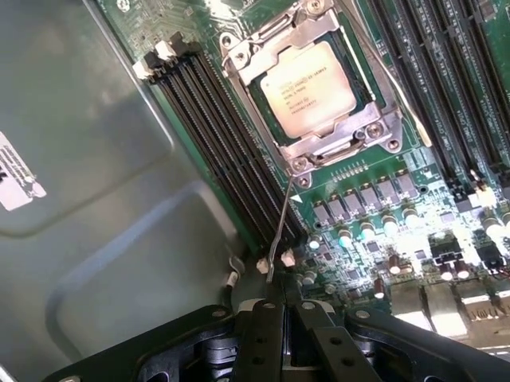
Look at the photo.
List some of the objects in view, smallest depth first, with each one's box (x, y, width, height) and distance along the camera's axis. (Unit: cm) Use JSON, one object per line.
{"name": "black RAM slot", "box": [424, 0, 85, 174], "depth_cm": 14.0}
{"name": "black RAM slot", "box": [394, 0, 87, 177], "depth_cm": 14.8}
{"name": "black RAM slot", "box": [368, 0, 99, 201], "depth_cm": 15.3}
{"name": "metal CPU socket bracket", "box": [219, 0, 183, 188], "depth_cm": 15.5}
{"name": "green motherboard", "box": [96, 0, 414, 329], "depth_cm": 16.5}
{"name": "black RAM slot", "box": [151, 43, 154, 205], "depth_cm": 19.3}

